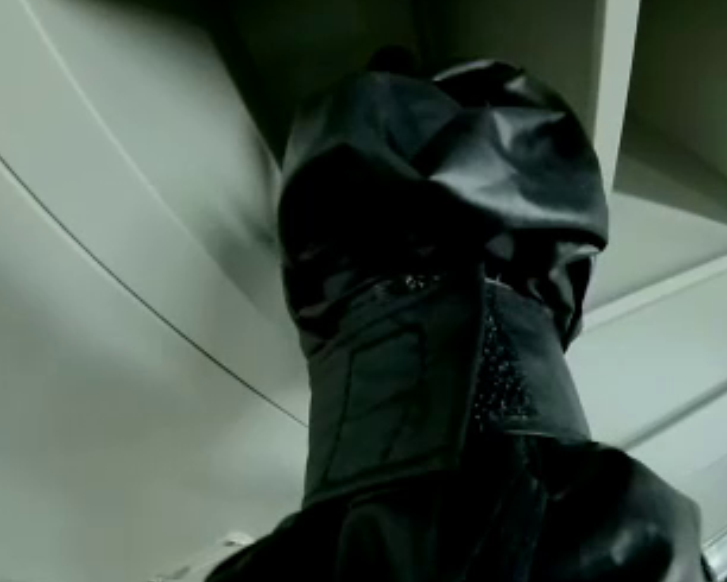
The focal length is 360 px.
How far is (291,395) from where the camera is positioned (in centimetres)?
19.0

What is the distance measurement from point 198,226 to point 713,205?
40.5cm

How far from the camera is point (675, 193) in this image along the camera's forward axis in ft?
0.909

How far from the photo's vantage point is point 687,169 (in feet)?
0.973

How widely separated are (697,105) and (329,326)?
437 millimetres

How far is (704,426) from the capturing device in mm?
159

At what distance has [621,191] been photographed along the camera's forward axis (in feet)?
0.981

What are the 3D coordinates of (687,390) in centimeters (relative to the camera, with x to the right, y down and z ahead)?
(22.2, 5.6, 17.5)

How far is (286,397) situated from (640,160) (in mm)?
415

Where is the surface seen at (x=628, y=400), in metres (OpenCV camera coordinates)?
(0.174, 0.065, 0.187)

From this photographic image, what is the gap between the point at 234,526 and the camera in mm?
269

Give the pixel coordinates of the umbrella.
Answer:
(454, 519)

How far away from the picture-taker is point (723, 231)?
22.9cm

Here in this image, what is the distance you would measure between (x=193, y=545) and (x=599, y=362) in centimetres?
36.1

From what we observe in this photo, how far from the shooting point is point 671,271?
0.219 m
